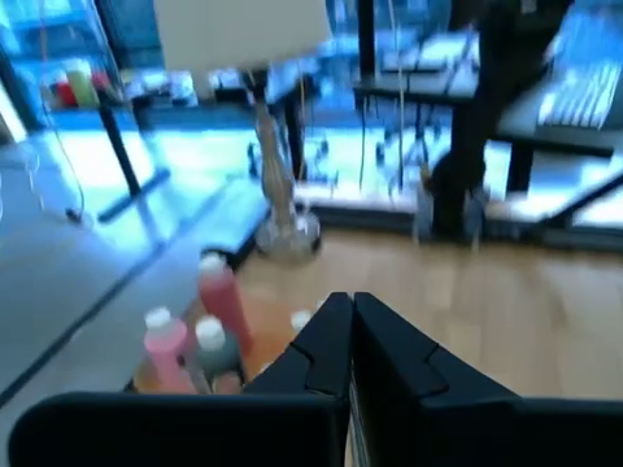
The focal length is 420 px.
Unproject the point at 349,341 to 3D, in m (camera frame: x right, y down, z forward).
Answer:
(0.007, 0.020, 0.078)

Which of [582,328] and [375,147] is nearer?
[582,328]

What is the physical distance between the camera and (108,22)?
3.79 m

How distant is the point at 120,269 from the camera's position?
2388 millimetres

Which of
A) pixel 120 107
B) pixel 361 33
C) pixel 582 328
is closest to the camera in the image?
pixel 582 328

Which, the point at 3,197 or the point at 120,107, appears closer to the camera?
the point at 120,107

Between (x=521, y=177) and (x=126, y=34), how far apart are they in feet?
12.19

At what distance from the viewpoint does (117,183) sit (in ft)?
11.18

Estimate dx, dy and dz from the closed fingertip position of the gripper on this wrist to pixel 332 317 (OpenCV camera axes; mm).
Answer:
(-5, -3, -21)

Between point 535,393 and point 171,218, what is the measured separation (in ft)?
8.60

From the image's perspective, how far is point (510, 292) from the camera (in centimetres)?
65.9

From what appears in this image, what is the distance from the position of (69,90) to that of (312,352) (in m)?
2.84

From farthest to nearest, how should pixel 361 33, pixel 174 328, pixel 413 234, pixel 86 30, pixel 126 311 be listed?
pixel 86 30, pixel 126 311, pixel 361 33, pixel 413 234, pixel 174 328

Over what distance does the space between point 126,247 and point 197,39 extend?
2291mm

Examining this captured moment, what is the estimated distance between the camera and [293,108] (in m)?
2.39

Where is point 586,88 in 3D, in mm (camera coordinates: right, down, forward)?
(743, -392, 1135)

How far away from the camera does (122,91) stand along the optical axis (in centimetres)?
244.6

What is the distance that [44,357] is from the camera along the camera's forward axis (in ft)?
6.08

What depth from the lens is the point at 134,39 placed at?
3.83m

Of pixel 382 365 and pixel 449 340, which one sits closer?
pixel 382 365

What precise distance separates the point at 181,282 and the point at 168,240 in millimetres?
479

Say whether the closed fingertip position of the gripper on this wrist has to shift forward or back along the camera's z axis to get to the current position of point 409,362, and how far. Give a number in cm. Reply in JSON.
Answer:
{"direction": "back", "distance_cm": 4.1}

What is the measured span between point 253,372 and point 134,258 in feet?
6.93

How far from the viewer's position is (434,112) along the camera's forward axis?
1.13 m

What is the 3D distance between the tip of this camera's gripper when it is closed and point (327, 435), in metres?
0.07

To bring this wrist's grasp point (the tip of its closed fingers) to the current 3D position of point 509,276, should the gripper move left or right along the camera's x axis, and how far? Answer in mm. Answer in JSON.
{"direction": "right", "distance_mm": 316}

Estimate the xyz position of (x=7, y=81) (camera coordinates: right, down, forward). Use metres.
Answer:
(-3.176, -1.591, 4.337)
